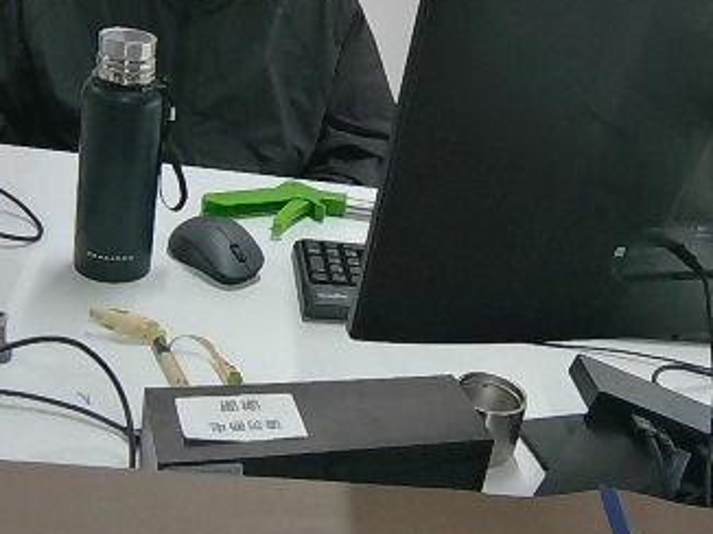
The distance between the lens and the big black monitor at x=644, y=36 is 602 mm.
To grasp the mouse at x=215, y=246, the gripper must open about 60 mm.
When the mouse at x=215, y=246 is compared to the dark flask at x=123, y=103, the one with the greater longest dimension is the dark flask.
